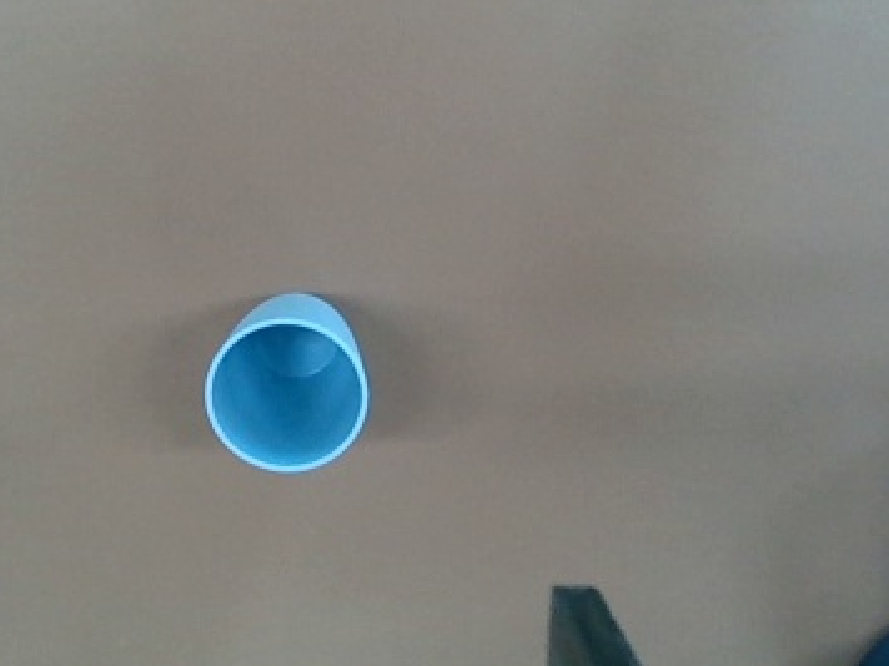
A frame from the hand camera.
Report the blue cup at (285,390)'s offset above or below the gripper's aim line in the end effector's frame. 6.1 centimetres down
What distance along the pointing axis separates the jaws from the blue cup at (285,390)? approximately 38.7 centimetres
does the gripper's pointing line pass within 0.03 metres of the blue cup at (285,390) no
